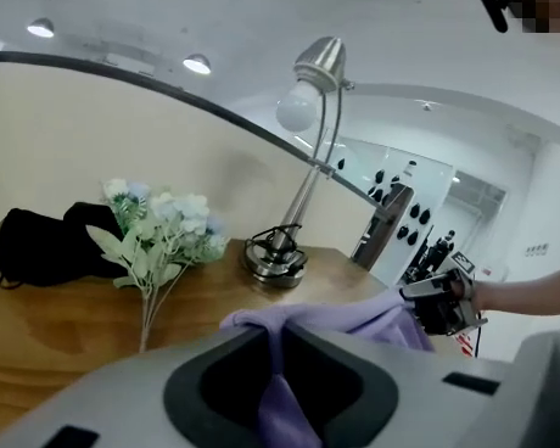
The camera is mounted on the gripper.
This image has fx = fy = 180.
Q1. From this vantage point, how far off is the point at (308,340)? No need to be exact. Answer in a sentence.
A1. I'd estimate 8cm.

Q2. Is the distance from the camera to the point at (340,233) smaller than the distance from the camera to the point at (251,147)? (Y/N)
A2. N

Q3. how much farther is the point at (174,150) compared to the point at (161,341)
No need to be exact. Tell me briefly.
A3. 14cm, approximately.

